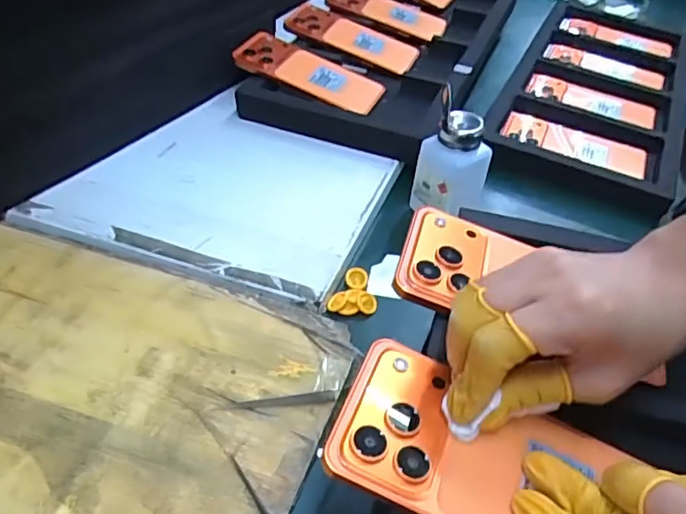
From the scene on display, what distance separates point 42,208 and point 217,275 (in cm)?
18.5

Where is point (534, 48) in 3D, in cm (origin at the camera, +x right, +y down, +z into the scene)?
(29.3, -31.5, 87.7)

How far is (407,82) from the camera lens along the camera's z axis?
73.9cm

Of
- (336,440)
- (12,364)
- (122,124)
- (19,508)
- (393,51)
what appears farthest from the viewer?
(393,51)

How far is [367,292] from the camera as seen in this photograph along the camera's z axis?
51.6 cm

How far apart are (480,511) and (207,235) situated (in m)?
0.376

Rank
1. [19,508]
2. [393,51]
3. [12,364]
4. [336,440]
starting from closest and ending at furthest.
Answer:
[336,440] → [19,508] → [12,364] → [393,51]

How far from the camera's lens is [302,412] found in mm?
405

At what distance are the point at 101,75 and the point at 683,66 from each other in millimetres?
815

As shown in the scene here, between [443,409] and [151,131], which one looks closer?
[443,409]

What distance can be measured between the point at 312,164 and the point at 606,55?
54.4 centimetres

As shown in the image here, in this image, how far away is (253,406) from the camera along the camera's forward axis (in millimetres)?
406

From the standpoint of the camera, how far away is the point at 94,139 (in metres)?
0.601

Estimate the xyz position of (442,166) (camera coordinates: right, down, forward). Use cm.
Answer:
(9.6, -8.6, 55.3)

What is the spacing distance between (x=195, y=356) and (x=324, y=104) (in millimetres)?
345

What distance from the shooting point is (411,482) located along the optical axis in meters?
0.234

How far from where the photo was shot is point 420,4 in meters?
0.923

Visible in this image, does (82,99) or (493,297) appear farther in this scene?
(82,99)

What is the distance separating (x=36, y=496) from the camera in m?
0.355

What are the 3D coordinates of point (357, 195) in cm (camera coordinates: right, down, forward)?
(1.6, -6.2, 59.6)

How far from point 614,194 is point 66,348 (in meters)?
0.575

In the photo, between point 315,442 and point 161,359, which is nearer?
point 315,442

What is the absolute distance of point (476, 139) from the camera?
537 millimetres
